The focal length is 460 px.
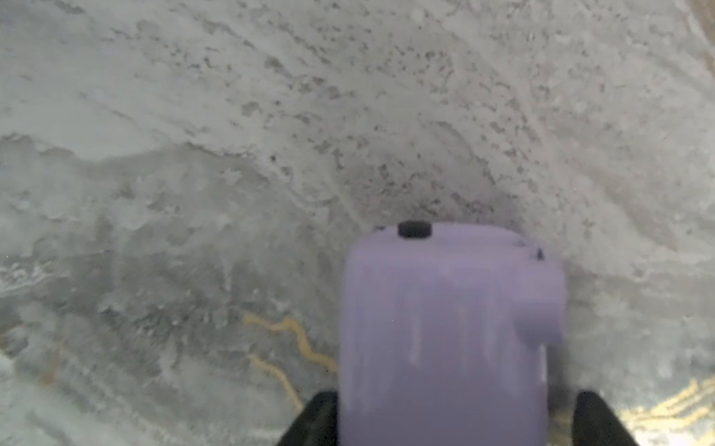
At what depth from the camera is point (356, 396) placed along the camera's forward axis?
0.270ft

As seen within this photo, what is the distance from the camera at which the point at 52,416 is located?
0.457 ft

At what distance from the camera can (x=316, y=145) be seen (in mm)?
105

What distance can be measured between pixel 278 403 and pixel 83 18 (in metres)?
0.09

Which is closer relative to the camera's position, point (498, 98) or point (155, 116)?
point (498, 98)

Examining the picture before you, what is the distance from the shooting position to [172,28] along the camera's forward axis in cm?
10.8

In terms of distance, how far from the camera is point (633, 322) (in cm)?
9.3

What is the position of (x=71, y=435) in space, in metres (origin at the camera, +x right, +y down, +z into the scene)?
(-0.067, 0.047, 0.139)

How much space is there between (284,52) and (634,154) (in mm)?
78

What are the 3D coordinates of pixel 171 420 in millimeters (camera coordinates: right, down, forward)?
(-42, 43, 131)

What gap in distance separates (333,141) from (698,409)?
0.10 metres

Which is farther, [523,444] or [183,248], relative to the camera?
[183,248]

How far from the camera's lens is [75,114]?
0.12 metres

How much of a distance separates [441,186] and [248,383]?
2.53 inches

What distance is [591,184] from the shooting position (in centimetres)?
8.9

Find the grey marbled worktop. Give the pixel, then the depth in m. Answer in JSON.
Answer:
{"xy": [167, 20], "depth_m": 0.108}

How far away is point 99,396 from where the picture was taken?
13.4 centimetres
